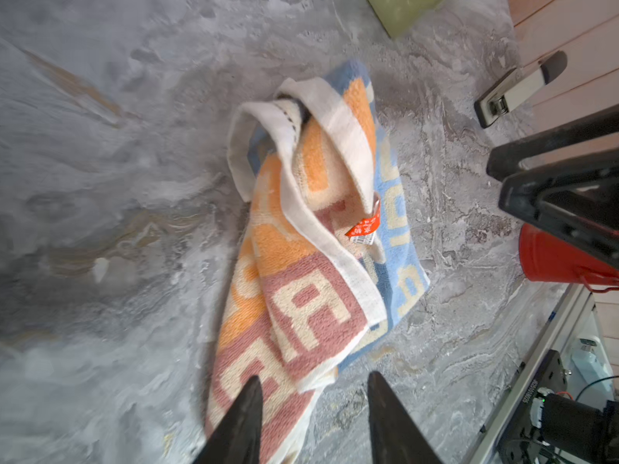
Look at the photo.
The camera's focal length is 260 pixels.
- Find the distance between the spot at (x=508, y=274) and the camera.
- 0.364 m
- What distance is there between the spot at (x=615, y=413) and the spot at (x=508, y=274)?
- 0.174 m
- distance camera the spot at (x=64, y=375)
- 0.137 m
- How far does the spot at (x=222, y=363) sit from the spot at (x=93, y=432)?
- 0.070 m
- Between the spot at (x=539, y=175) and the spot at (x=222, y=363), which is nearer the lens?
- The spot at (x=539, y=175)
